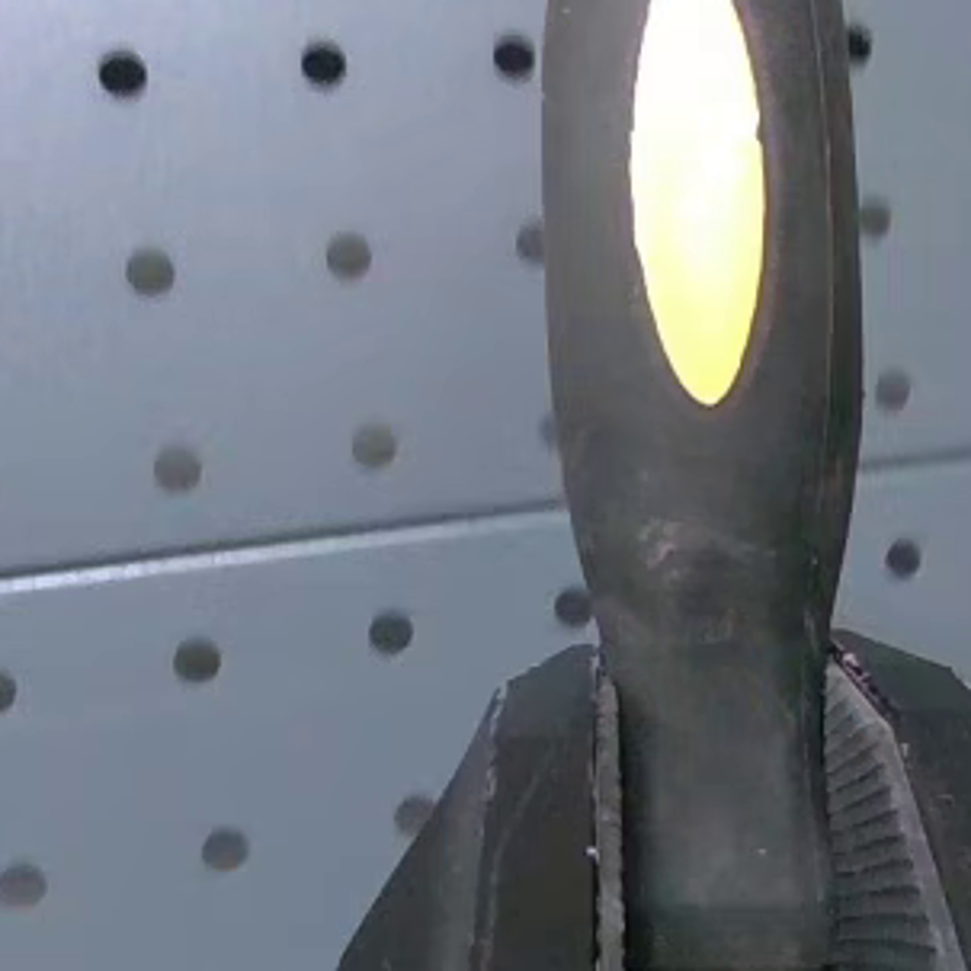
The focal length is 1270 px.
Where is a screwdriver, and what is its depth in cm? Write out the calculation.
Pixel: (700, 277)
Endpoints: (585, 578), (838, 569)
Size in the image = √((838 − 585)² + (578 − 569)²) = 253 px
Real size ≈ 1.9 cm
Distance from the camera = focal length × real size ÷ size in the image = 1270 × 1.9 ÷ 253 = 9.5 cm
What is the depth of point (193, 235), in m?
0.17
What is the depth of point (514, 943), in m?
0.07
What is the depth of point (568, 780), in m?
0.08
